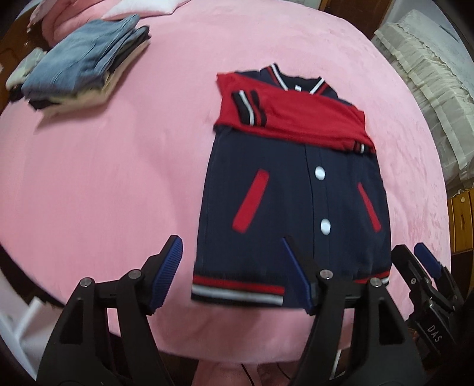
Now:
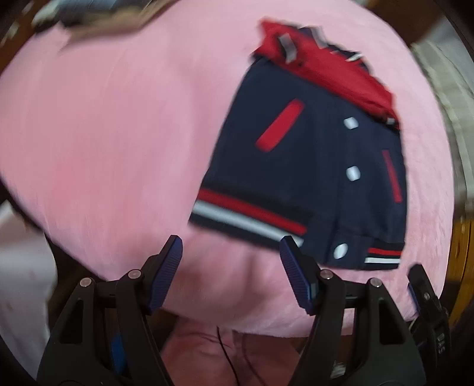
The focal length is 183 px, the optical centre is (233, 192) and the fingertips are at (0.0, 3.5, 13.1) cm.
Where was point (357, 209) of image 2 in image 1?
[333, 257]
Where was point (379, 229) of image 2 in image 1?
[359, 265]
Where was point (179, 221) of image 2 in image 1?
[181, 300]
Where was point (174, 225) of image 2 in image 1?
[179, 302]
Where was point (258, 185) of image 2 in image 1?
[237, 264]
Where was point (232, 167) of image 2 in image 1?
[214, 254]
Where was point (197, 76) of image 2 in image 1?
[168, 166]
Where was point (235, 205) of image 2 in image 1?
[225, 284]
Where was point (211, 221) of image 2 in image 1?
[208, 298]
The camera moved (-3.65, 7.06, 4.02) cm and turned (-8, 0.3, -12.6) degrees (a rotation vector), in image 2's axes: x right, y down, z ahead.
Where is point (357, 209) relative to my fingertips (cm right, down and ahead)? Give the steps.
Same point in image 1: (333, 257)
Lens distortion: too large to triangulate
Depth by eye ≈ 20.6 cm
Right of the camera ≈ 16.9 cm
Down from the camera ≈ 2.4 cm
From the fingertips = (right, down, depth) - fingertips = (16.9, 2.4, 20.6) - (0.0, 3.5, 13.1) = (16.9, -1.1, 7.5) cm
If I closed now, would that point be between the fingertips? no
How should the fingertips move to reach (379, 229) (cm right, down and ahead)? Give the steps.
Same point in image 1: (359, 265)
Lens distortion: too large to triangulate
Depth by eye ≈ 20.5 cm
Right of the camera ≈ 22.1 cm
Down from the camera ≈ 5.6 cm
From the fingertips = (right, down, depth) - fingertips = (22.1, 5.6, 20.5) - (0.0, 3.5, 13.1) = (22.1, 2.1, 7.4) cm
If I closed now, would that point be between the fingertips? no
